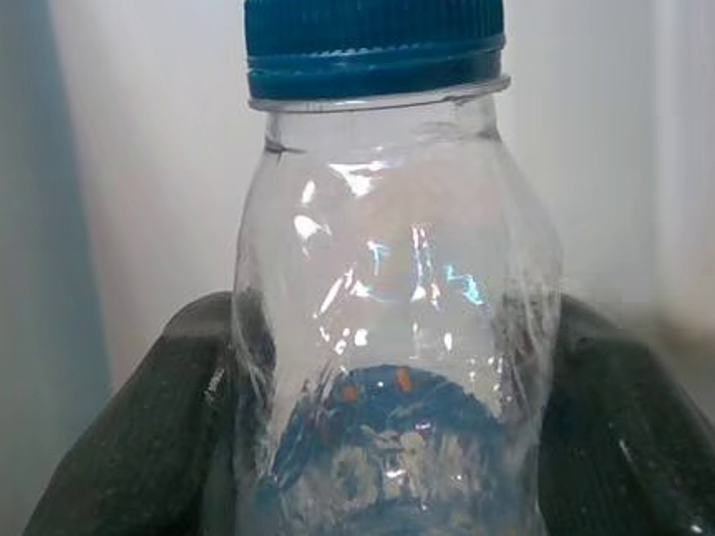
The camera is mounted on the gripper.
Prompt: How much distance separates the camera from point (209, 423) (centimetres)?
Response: 6.9

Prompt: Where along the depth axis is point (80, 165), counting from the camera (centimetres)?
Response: 13.5

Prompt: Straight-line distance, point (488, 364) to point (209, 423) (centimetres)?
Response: 3.0

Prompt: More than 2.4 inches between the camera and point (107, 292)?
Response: yes

